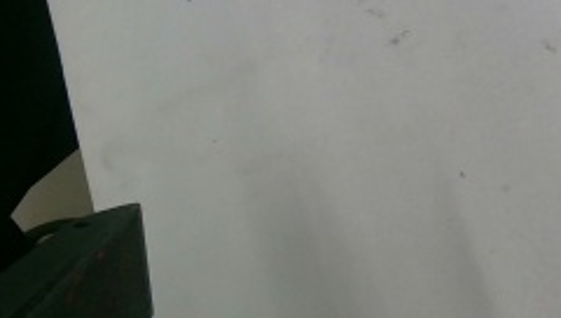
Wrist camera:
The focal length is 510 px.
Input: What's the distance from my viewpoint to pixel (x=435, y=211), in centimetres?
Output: 17 centimeters
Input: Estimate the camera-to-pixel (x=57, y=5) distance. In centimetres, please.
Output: 21 centimeters
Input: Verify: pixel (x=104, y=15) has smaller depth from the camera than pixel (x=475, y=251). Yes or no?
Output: No
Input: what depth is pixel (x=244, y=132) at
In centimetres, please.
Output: 19 centimeters
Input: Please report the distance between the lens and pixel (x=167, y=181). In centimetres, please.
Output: 19 centimeters
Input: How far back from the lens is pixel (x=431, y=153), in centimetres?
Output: 17 centimeters
